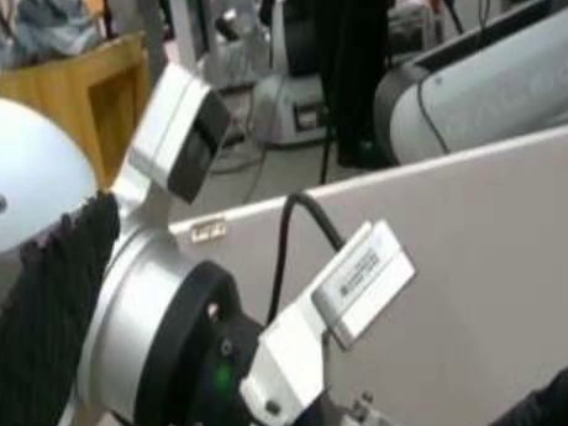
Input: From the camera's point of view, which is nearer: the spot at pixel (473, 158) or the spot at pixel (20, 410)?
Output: spot at pixel (20, 410)
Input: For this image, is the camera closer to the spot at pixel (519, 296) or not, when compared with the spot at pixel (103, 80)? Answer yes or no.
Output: yes
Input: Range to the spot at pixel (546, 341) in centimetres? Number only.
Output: 82.0
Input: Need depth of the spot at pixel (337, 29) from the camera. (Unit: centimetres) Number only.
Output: 216.6
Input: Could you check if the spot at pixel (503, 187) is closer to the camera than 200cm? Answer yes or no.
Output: yes
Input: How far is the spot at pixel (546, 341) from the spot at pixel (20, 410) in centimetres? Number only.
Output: 84.2
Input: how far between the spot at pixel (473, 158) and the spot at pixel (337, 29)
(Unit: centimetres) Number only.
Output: 147.4
